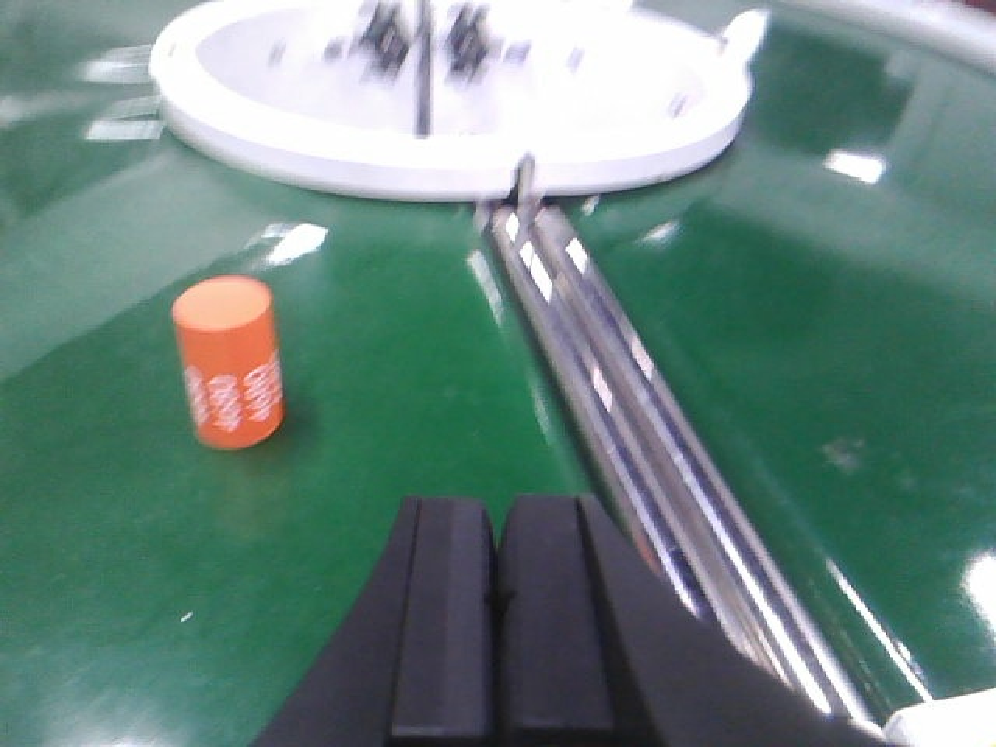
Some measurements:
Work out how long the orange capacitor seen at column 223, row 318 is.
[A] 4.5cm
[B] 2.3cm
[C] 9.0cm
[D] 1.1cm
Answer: [C]
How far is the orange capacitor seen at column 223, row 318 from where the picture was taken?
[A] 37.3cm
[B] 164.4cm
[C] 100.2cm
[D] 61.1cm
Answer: [A]
